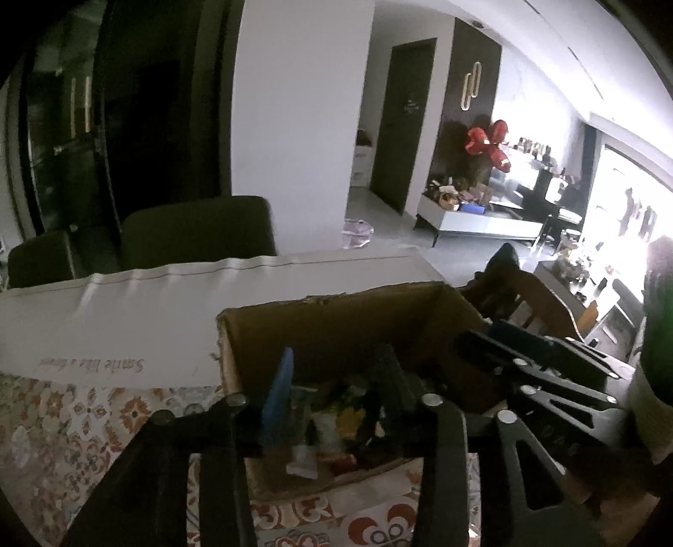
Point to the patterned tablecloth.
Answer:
[84,420]

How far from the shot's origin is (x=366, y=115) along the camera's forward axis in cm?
307.9

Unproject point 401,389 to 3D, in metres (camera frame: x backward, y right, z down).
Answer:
(-0.084, 0.024, 0.036)

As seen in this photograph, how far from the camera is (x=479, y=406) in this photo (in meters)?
0.215

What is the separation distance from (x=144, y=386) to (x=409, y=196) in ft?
8.943

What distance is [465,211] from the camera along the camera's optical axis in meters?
2.054

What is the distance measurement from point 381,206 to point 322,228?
1753 millimetres

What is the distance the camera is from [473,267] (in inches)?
81.39

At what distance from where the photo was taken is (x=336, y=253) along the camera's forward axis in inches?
22.49

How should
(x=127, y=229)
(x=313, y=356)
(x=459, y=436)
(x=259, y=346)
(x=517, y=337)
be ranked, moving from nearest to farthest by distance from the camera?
(x=459, y=436), (x=517, y=337), (x=259, y=346), (x=313, y=356), (x=127, y=229)

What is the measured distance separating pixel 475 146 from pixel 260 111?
2.031m

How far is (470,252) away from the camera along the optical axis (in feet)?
7.547

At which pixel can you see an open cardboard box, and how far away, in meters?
[336, 319], 0.237 meters

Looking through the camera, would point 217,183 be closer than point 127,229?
No

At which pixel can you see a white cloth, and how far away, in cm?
[168, 303], 38.9 cm

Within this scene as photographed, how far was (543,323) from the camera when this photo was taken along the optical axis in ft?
1.460

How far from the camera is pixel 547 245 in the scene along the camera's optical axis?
2969 mm

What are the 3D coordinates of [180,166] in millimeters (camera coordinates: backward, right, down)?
(-1068, -794, -618)

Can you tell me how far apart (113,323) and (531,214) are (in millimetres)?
3961

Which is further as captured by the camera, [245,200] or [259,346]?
[245,200]
